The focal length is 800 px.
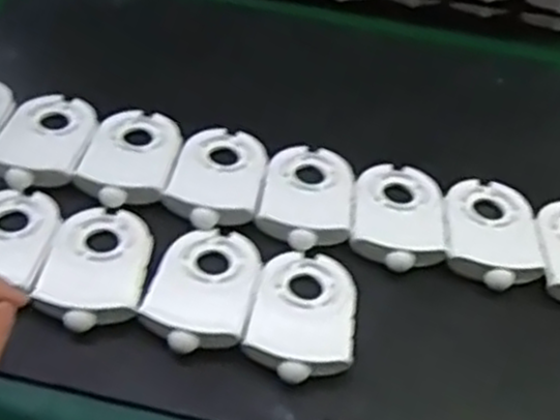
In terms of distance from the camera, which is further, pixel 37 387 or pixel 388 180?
pixel 388 180

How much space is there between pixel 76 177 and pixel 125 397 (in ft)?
0.505

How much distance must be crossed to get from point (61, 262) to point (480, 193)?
0.271 metres

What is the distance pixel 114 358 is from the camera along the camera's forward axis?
428mm

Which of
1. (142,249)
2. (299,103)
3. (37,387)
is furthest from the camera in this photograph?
(299,103)

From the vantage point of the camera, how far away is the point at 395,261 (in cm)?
48.0

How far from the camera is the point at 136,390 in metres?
0.419

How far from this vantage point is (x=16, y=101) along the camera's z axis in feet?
1.784

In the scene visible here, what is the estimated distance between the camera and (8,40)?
23.41 inches

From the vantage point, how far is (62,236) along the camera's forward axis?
47.3 centimetres

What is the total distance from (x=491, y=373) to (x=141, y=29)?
0.384m

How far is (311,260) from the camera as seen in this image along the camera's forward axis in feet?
1.580

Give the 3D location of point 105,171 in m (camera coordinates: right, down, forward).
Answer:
(-0.112, -0.025, 0.508)

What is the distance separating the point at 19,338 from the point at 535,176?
353 millimetres

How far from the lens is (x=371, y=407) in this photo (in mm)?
424

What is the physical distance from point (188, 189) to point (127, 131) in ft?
0.227

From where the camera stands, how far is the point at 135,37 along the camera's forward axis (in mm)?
631

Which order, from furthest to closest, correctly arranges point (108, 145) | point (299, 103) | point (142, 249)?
point (299, 103) > point (108, 145) > point (142, 249)

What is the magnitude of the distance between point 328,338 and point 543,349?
124mm

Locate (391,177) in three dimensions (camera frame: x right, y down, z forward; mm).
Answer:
(74, -22, 534)

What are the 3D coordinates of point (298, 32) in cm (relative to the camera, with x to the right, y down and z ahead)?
(1.5, -14.7, 66.3)

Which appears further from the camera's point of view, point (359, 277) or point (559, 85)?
point (559, 85)

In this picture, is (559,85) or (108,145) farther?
(559,85)
